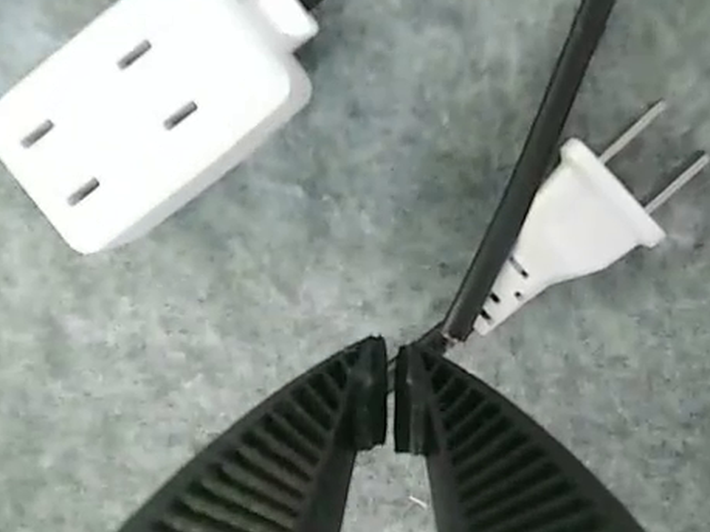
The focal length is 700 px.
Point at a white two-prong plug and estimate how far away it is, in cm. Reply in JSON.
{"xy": [579, 224], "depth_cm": 12.6}
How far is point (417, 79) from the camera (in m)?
0.13
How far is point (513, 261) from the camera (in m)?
0.13
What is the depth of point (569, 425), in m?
0.15
